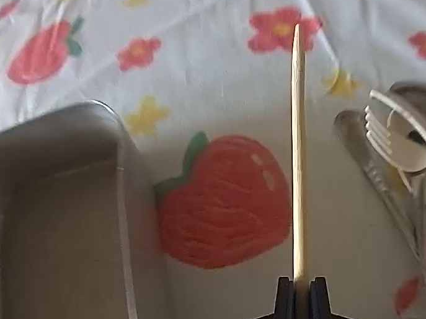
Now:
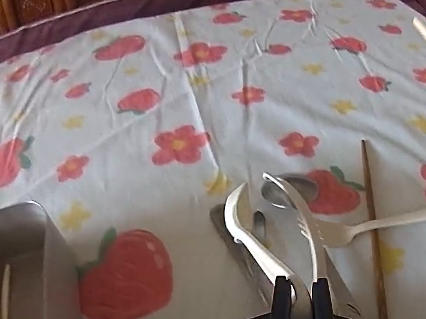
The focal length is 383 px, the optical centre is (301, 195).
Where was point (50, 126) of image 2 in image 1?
[105, 4]
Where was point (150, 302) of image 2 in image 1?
[261, 237]
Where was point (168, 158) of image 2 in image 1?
[270, 45]
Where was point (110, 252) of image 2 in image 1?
[200, 166]
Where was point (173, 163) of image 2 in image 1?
[279, 52]
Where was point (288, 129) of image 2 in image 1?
[416, 27]
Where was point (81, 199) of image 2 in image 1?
[154, 94]
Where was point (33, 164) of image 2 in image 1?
[85, 50]
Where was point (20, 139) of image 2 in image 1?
[66, 21]
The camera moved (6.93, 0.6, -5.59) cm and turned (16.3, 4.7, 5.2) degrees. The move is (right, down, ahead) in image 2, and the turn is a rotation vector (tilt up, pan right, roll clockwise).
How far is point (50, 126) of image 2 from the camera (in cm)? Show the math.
Match in image 1: (105, 4)
Lens distortion: too large to triangulate
Depth by eye ≈ 35.8 cm
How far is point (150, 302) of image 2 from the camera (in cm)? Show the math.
Match in image 1: (261, 237)
Lens distortion: too large to triangulate
Depth by eye ≈ 23.3 cm
